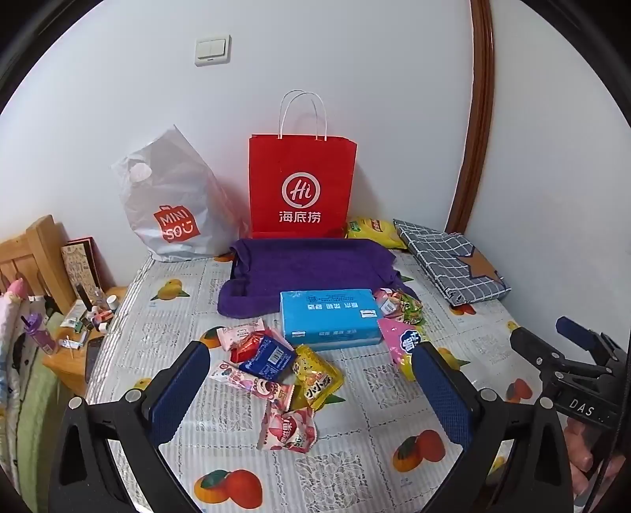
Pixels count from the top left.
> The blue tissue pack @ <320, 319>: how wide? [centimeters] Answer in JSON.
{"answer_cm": 9.3}
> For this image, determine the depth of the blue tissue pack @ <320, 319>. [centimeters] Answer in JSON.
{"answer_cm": 34.2}
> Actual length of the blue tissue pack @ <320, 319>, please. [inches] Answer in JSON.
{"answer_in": 5.7}
